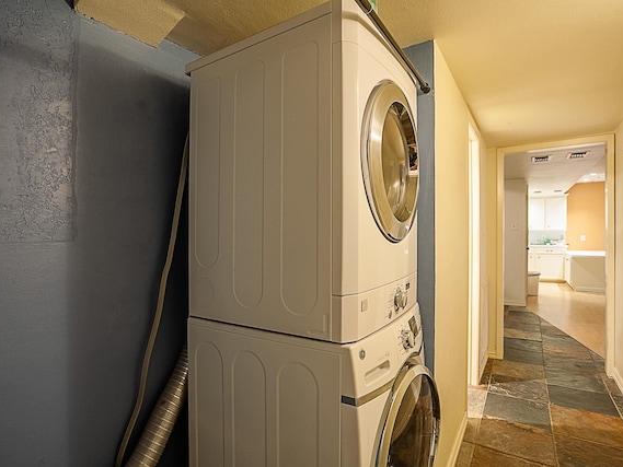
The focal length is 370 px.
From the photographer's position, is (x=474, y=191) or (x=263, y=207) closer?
(x=263, y=207)

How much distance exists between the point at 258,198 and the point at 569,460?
243cm

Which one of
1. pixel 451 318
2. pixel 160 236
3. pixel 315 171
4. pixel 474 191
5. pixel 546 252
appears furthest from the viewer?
pixel 546 252

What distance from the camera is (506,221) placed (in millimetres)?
6390

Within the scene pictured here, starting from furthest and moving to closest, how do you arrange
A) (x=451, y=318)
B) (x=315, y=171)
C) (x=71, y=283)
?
(x=451, y=318) > (x=71, y=283) > (x=315, y=171)

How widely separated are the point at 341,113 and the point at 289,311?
1.91 feet

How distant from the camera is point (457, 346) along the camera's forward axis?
215 cm

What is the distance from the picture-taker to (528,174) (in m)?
5.80

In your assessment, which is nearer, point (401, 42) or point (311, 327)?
point (311, 327)

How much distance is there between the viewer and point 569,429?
2500 mm

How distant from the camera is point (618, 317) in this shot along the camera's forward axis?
3120mm

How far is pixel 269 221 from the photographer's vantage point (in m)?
1.13

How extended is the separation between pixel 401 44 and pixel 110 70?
1210mm

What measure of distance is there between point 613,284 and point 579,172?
3077 mm

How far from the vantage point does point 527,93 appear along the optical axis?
2.34 metres

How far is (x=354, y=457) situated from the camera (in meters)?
0.96

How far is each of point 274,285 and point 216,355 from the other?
0.38 metres

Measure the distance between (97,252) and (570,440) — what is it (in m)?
2.93

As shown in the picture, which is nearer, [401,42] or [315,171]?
[315,171]

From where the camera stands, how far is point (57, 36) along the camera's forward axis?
118 centimetres

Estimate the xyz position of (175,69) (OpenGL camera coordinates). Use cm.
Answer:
(-59, 71, -158)

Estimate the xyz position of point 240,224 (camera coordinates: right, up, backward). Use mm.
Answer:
(-234, 29, -1205)

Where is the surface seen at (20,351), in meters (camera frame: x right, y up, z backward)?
(-0.88, -0.36, -1.10)
